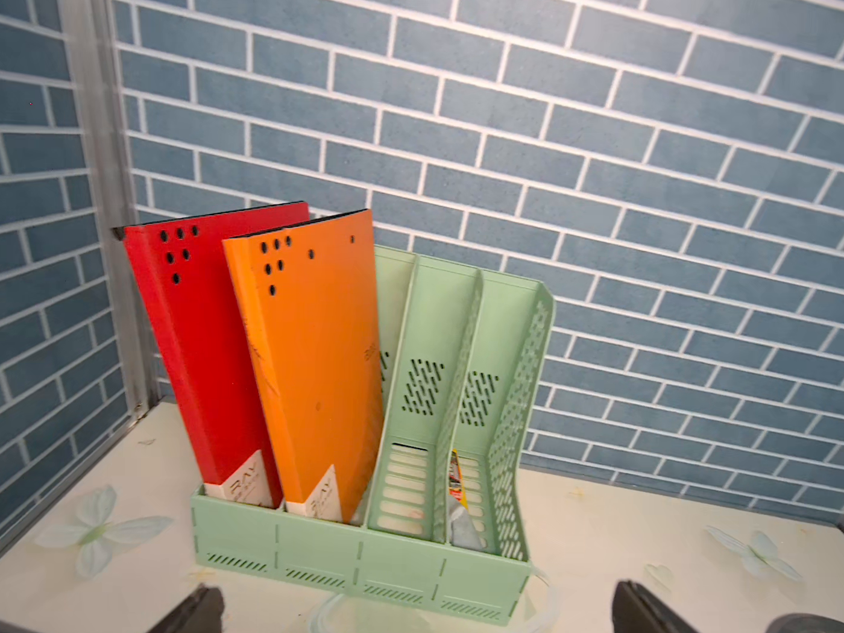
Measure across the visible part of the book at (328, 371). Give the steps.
Real size ≈ 31.5 cm
Endpoints: (296, 225), (357, 505)
Size in pixels = sqrt((357 - 296)^2 + (505 - 225)^2) = 287 px
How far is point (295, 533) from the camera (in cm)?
38.4
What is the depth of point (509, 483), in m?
0.48
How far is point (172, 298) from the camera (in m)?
0.32
